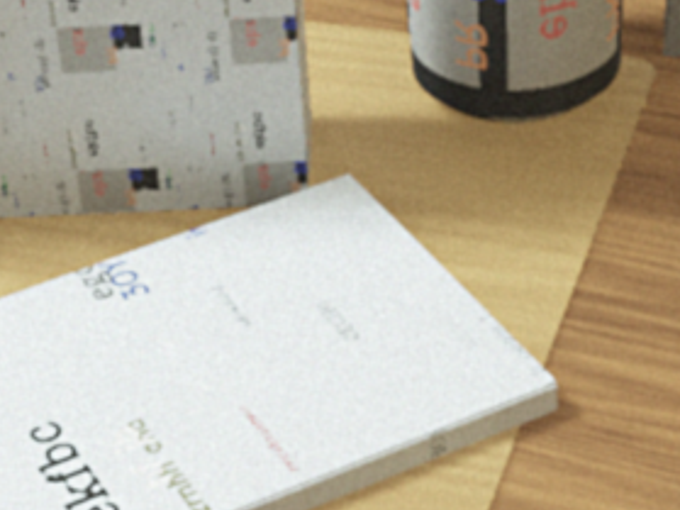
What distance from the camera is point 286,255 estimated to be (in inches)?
32.52

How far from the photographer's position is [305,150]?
85.6 centimetres

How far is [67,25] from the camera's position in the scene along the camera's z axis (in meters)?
0.823

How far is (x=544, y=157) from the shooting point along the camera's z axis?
34.66 inches

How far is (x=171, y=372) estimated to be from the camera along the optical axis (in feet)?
2.561

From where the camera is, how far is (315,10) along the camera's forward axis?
3.180ft

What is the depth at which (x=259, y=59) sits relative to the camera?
2.725 ft
